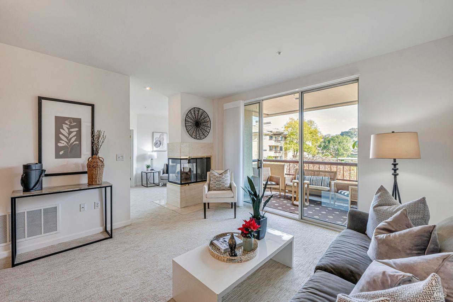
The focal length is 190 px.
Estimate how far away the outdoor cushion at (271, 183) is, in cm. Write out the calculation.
Edges: (262, 184), (277, 183)
True size ~ 37.7 cm
Size in pixels = sqrt((277 - 262)**2 + (184 - 183)**2) = 15 px
Depth = focal length * true size / size in pixels = 190 * 37.7 / 15 = 477.5 cm
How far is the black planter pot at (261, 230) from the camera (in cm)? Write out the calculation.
Edges: (261, 218), (261, 239)
True size ~ 21.1 cm
Size in pixels = 239 - 218 = 21 px
Depth = focal length * true size / size in pixels = 190 * 21.1 / 21 = 190.9 cm
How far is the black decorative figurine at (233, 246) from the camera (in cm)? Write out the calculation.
Edges: (231, 233), (233, 256)
True size ~ 20.0 cm
Size in pixels = sqrt((233 - 231)**2 + (256 - 233)**2) = 23 px
Depth = focal length * true size / size in pixels = 190 * 20.0 / 23 = 165.2 cm
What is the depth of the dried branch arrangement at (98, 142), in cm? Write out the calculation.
Edges: (96, 129), (98, 155)
True size ~ 38.6 cm
Size in pixels = sqrt((98 - 96)**2 + (155 - 129)**2) = 26 px
Depth = focal length * true size / size in pixels = 190 * 38.6 / 26 = 282.1 cm
